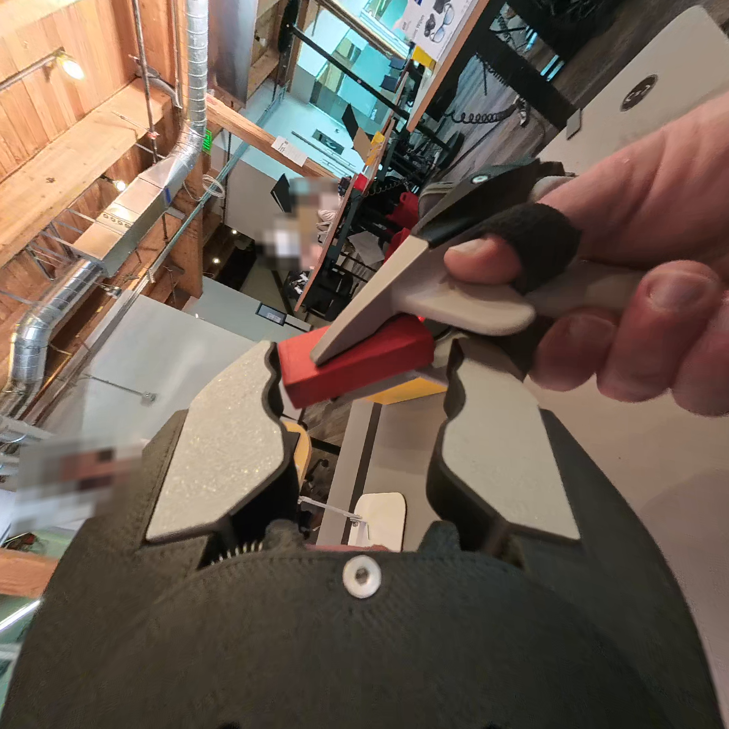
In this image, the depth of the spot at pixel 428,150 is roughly three hundred ninety-eight centimetres.
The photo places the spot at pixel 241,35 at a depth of three hundred thirty centimetres.
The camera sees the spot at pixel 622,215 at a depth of eleven centimetres.
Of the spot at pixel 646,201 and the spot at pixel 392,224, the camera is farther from the spot at pixel 392,224.
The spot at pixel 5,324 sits three hundred twenty-two centimetres from the camera.
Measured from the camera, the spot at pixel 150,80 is three hundred fifty-three centimetres away.
